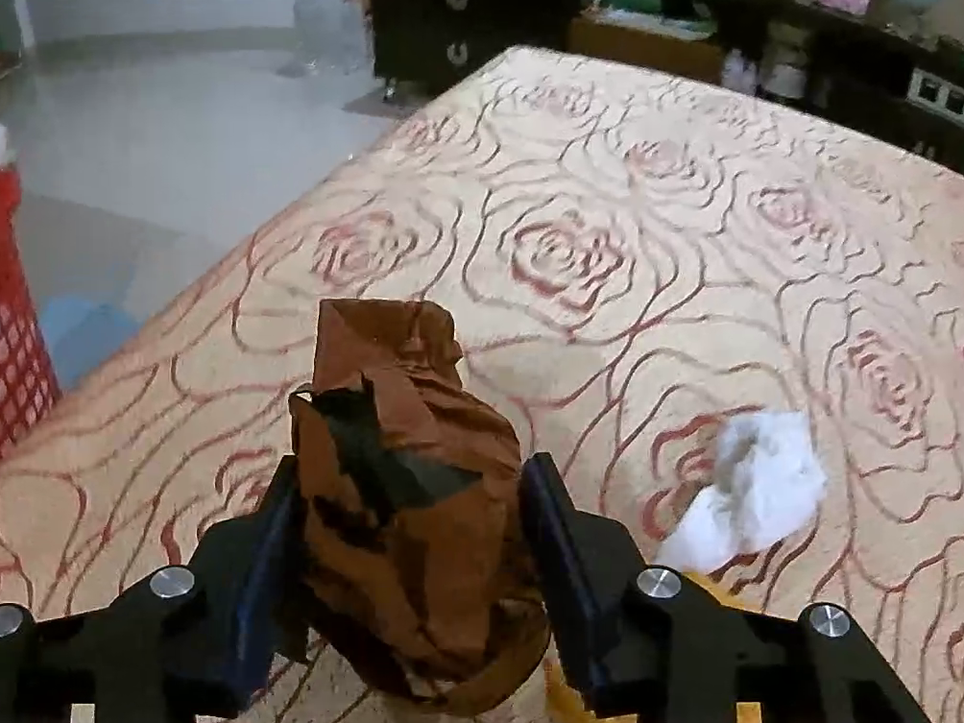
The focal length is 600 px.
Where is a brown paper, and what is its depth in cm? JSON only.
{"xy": [419, 569], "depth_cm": 9.6}
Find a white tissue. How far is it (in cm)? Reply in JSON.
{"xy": [770, 483], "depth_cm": 14.5}
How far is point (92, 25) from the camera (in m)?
2.44
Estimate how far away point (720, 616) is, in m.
0.07
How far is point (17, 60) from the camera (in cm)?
276.0
